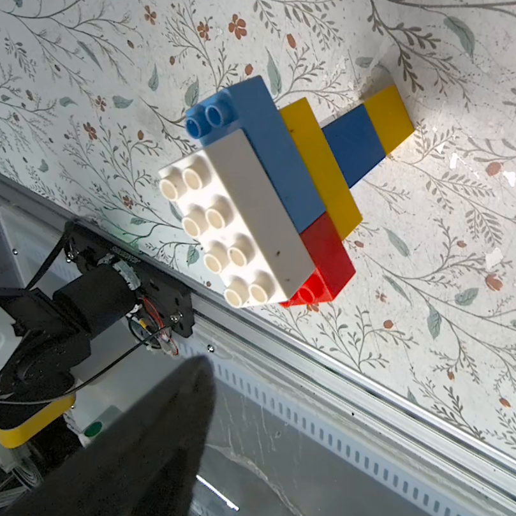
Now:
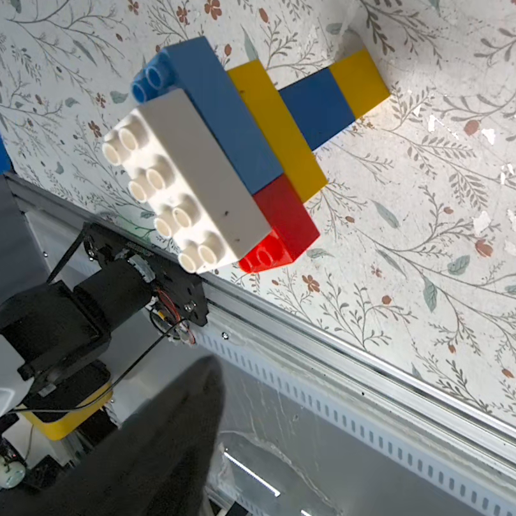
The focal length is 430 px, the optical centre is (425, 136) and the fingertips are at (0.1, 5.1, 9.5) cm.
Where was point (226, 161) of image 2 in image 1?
[278, 200]
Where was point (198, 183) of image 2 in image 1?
[254, 223]
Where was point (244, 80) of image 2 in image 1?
[294, 119]
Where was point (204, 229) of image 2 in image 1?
[256, 268]
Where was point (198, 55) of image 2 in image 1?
[254, 94]
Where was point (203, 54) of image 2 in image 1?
[259, 93]
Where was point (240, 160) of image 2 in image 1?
[290, 199]
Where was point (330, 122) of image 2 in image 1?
[365, 160]
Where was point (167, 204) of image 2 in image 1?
[219, 241]
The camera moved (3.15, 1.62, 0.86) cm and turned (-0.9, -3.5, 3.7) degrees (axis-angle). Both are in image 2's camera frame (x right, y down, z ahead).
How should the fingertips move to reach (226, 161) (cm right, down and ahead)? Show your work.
Same point in image 1: (278, 200)
Lens distortion: small
Without the rotation = (278, 200) rotated by (0.9, 3.5, -3.7) degrees = (311, 200)
Shift in x = 311 − 226 = 85 px
Pixels from centre = 311 − 425 = -114 px
Depth = (focal length × move right − pixels from centre × move ahead) / shift = (430 × 3.15 − (-114) × 0.86) / 85 = (1354.5 − (-98.04)) / 85 = 1452.54 / 85 = 17.1 cm
Right of the camera = (x − centre x) × depth / focal length = (226 − 425) × 17.1 / 430 = -7.9 cm
Down from the camera = (y − centre y) × depth / focal length = (161 − 136) × 17.1 / 430 = 1.0 cm
From the fingertips = (right, down, depth) − fingertips = (-7.9, 1.0, 17.1) − (0.1, 5.1, 9.5) = (-8.0, -4.1, 7.6) cm
Is that point where the fingertips would close? no
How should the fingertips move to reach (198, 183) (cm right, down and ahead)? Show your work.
Same point in image 1: (254, 223)
Lens distortion: small
Without the rotation = (254, 223) rotated by (0.9, 3.5, -3.7) degrees = (290, 224)
Shift in x = 290 − 198 = 92 px
Pixels from centre = 290 − 425 = -135 px
Depth = (focal length × move right − pixels from centre × move ahead) / shift = (430 × 3.15 − (-135) × 0.86) / 92 = (1354.5 − (-116.1)) / 92 = 1470.6 / 92 = 16.0 cm
Right of the camera ≈ -8.5 cm
Down from the camera ≈ 1.6 cm
From the fingertips = (right, down, depth) − fingertips = (-8.5, 1.6, 16.0) − (0.1, 5.1, 9.5) = (-8.6, -3.5, 6.5) cm
Is that point where the fingertips would close? no
